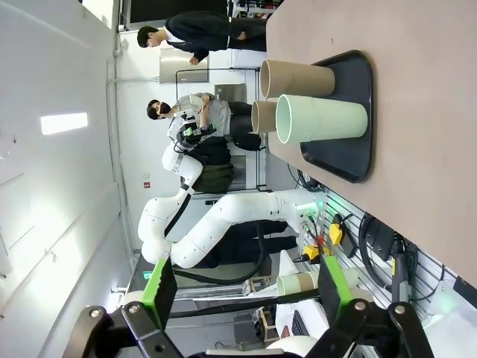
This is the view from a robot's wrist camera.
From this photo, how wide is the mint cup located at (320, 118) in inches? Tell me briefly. Probably around 2.9in.
